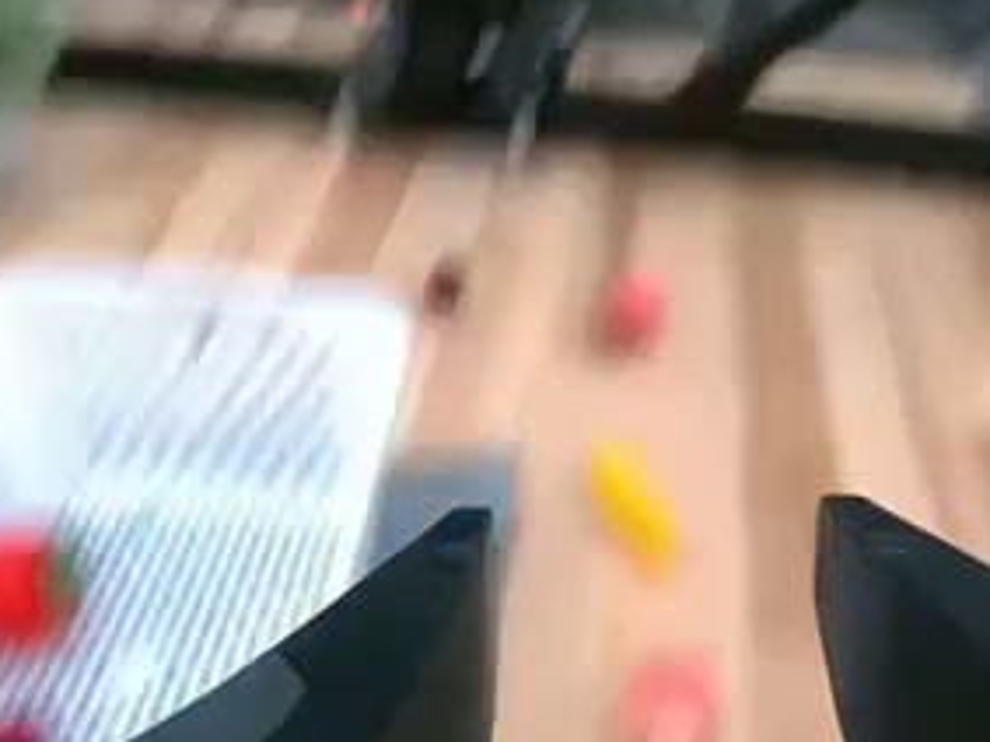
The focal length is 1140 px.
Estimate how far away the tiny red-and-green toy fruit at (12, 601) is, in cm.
35.4
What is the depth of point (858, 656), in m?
0.09
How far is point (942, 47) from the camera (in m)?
2.05
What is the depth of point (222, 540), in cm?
40.4
